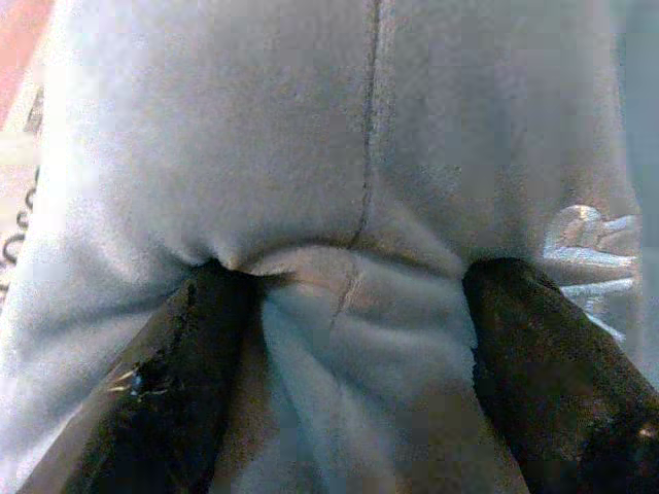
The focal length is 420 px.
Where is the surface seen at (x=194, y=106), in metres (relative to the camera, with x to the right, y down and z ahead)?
(-0.023, -0.023, 0.070)

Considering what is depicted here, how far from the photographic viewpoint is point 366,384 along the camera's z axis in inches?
3.20

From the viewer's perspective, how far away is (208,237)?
0.078 m

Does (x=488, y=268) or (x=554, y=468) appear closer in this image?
(x=554, y=468)

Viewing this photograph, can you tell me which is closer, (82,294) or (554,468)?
(554,468)

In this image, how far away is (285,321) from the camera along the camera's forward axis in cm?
8.4

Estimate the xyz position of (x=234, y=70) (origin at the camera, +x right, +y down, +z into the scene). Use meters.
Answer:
(-0.015, -0.028, 0.068)

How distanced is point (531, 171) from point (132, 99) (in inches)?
2.98

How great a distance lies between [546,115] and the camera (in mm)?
78

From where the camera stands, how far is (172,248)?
81mm

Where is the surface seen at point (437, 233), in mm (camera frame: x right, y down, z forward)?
(21, -2, 83)

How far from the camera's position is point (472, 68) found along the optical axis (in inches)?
2.78

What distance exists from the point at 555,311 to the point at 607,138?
3.8 centimetres

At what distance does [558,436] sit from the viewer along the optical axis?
65mm

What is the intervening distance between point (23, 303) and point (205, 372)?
2.14 inches

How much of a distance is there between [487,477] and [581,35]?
8.1cm

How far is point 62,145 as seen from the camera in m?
0.083

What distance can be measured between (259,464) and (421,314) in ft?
0.136

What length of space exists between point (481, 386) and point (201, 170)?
0.067 m

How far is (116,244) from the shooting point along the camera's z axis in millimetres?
84
